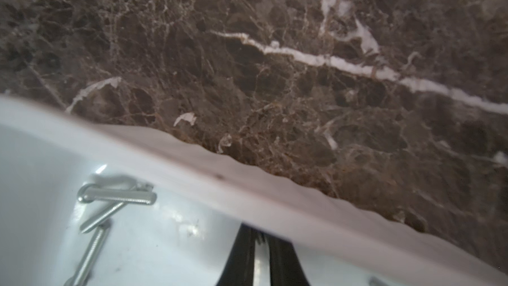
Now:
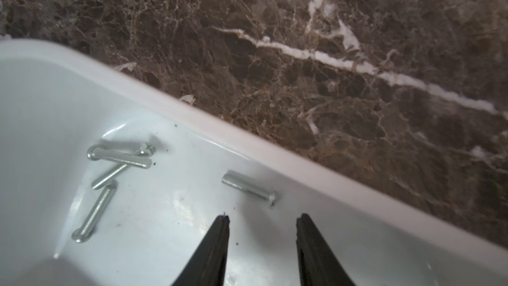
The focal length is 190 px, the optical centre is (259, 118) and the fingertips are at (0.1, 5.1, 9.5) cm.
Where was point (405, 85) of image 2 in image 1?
[427, 90]
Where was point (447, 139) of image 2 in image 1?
[469, 146]
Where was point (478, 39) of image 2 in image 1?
[501, 38]
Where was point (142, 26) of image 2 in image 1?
[125, 32]
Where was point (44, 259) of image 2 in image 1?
out of view
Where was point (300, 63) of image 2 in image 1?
[314, 71]
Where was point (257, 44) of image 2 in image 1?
[265, 51]
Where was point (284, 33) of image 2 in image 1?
[295, 37]
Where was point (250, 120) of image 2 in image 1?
[262, 138]
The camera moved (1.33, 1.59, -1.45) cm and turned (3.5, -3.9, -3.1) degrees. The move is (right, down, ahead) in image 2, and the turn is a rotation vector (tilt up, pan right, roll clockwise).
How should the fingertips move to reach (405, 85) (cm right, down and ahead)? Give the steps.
In image 1: (427, 90)
Lens distortion: small
Corrected for the turn = (427, 90) rotated by (-3.5, 3.9, 3.1) degrees = (452, 110)
Parallax in x = 452 - 405 = 47 px
Pixels from centre = 452 - 259 = 193 px
Depth = (focal length * move right - pixels from centre * move ahead) / parallax = (190 * 1.33 - 193 * (-1.45)) / 47 = (252.7 - (-279.85)) / 47 = 532.55 / 47 = 11.3 cm
Right of the camera = (x - centre x) * depth / focal length = (405 - 259) * 11.3 / 190 = 8.7 cm
Down from the camera = (y - centre y) * depth / focal length = (85 - 118) * 11.3 / 190 = -2.0 cm
Offset = (right, down, depth) - fingertips = (8.7, -2.0, 11.3) - (0.1, 5.1, 9.5) = (8.6, -7.1, 1.8) cm
Is that point where the fingertips would close? no
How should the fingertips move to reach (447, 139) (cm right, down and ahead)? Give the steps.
In image 1: (469, 146)
Lens distortion: small
Corrected for the turn = (469, 146) rotated by (-3.5, 3.9, 3.1) degrees = (501, 174)
Parallax in x = 501 - 447 = 54 px
Pixels from centre = 501 - 259 = 242 px
Depth = (focal length * move right - pixels from centre * move ahead) / parallax = (190 * 1.33 - 242 * (-1.45)) / 54 = (252.7 - (-350.9)) / 54 = 603.6 / 54 = 11.2 cm
Right of the camera = (x - centre x) * depth / focal length = (447 - 259) * 11.2 / 190 = 11.1 cm
Down from the camera = (y - centre y) * depth / focal length = (139 - 118) * 11.2 / 190 = 1.2 cm
Offset = (right, down, depth) - fingertips = (11.1, 1.2, 11.2) - (0.1, 5.1, 9.5) = (11.0, -3.9, 1.7) cm
Is that point where the fingertips would close? no
